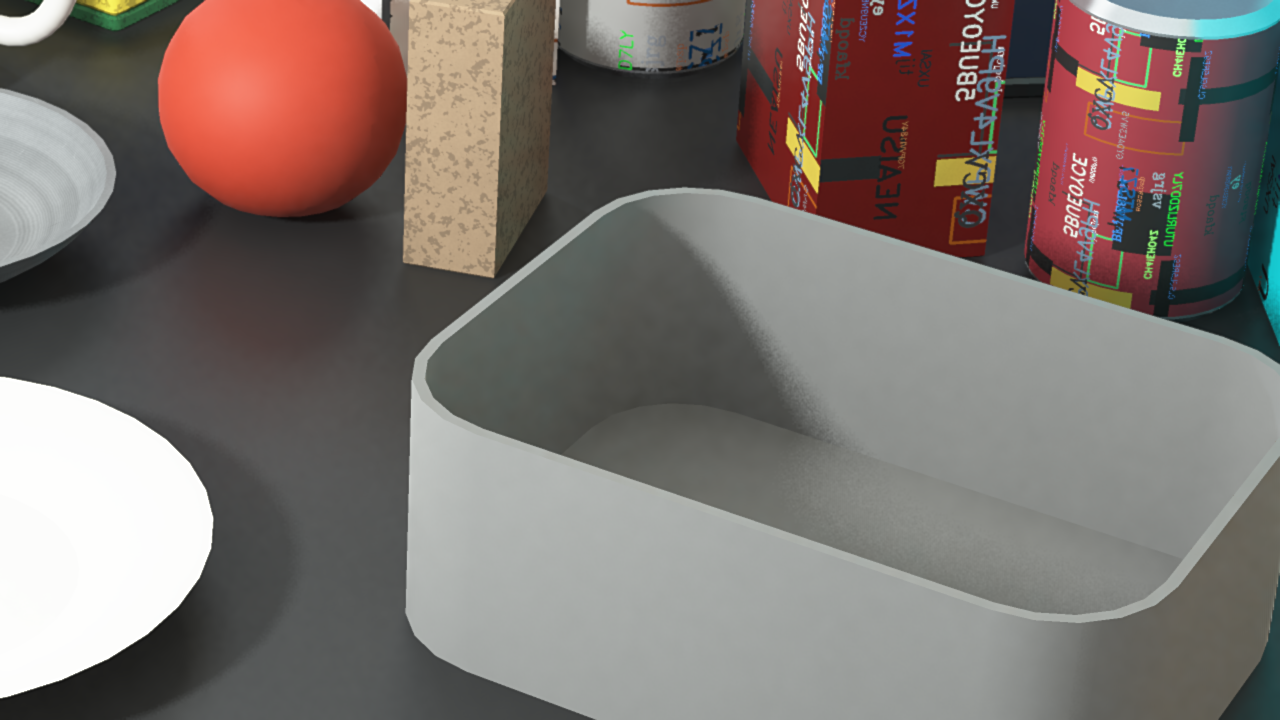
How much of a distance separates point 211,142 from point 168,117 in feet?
0.074

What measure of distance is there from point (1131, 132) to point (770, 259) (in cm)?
14.0

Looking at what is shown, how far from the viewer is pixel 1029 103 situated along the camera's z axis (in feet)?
4.280

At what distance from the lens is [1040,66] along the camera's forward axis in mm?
1313

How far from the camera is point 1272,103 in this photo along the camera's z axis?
45.19 inches

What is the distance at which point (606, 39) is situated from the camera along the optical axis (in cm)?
129.6

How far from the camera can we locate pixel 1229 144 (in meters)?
1.133

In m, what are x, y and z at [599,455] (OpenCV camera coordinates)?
(-0.012, 0.029, 1.069)

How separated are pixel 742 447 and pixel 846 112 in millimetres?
138

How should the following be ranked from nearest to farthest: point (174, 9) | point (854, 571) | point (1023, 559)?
point (854, 571), point (1023, 559), point (174, 9)

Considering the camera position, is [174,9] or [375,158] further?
[174,9]

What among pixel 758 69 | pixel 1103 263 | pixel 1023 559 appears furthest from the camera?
pixel 758 69

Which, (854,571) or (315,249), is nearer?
(854,571)

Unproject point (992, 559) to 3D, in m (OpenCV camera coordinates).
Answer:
(0.103, 0.058, 1.032)

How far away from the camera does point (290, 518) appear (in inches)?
40.77

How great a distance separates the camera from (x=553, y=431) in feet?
3.474

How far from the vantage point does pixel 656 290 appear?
107.6cm

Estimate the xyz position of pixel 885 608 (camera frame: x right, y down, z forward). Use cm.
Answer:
(6.2, 6.3, 89.3)

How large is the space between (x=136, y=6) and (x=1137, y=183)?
401mm

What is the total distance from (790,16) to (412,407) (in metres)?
0.281

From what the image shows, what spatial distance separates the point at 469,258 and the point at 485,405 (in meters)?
0.160

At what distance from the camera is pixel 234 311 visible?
113.9cm
